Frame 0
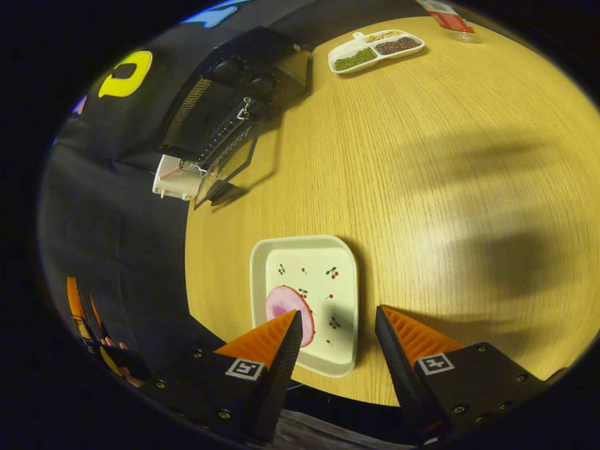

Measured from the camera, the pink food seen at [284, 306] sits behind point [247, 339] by 10.0 cm.
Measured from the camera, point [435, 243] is 11.2 cm away.
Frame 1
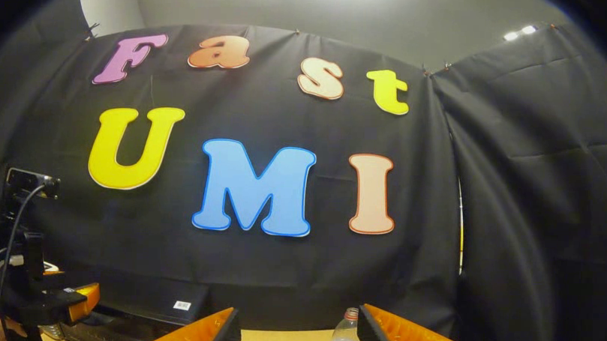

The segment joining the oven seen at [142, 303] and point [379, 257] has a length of 65.2 cm.
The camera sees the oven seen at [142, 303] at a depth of 28.8 cm.
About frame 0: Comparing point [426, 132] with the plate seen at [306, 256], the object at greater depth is the plate seen at [306, 256].
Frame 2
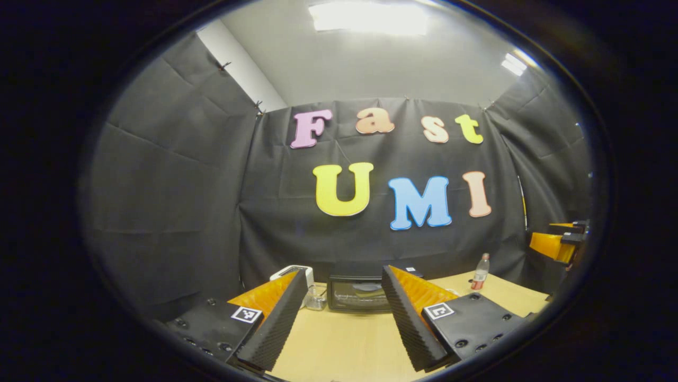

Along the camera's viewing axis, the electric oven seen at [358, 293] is 51.6 cm out.
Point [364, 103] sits 116.5 cm from the camera.
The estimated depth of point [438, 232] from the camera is 81.6 cm.
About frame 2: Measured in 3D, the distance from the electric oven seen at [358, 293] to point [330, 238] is 43.5 cm.
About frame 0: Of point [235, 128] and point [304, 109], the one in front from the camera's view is point [304, 109].
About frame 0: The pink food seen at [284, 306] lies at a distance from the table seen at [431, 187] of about 19.0 cm.
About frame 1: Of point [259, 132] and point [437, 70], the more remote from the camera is point [437, 70].
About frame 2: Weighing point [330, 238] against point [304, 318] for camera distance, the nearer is point [304, 318].
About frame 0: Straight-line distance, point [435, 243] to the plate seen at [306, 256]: 11.9 cm.
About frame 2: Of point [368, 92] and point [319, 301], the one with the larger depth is point [368, 92].
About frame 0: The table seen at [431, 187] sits 11.8 cm from the camera.
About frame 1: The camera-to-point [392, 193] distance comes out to 75.2 cm.
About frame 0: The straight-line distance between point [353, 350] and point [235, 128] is 39.3 cm.
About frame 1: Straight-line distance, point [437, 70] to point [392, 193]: 91.6 cm.
